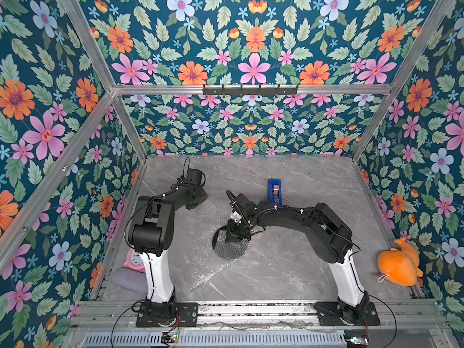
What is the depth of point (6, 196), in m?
0.542
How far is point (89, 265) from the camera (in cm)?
84.7
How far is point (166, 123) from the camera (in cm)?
110.2
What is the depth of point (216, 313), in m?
0.764
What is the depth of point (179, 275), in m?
0.840
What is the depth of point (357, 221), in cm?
98.1
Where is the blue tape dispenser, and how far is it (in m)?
(274, 185), 1.016 m
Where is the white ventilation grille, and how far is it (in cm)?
(123, 338), 71.4 cm
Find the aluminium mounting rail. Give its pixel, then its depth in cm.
(245, 314), 76.2 cm
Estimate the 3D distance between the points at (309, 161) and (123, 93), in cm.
96.8
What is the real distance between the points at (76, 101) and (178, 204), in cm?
53.2
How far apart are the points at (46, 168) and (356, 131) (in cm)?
129.0
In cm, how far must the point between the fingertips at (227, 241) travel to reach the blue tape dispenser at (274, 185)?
32.5
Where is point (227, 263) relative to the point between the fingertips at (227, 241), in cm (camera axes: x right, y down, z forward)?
0.6, 6.0, -7.8
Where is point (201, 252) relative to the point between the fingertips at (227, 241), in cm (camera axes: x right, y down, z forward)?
-10.0, 3.5, -3.1
